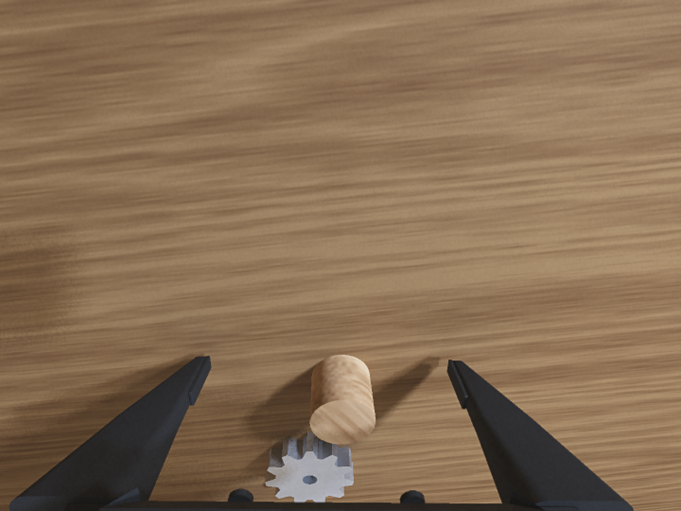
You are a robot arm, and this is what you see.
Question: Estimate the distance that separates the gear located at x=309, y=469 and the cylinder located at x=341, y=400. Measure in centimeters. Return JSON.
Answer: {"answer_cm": 5.8}

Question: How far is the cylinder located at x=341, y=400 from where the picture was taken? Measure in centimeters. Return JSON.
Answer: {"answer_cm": 12.7}

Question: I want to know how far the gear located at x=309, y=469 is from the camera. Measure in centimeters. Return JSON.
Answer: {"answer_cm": 16.4}

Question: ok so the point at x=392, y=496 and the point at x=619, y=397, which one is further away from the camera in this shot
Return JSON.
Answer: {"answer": "point at x=392, y=496"}

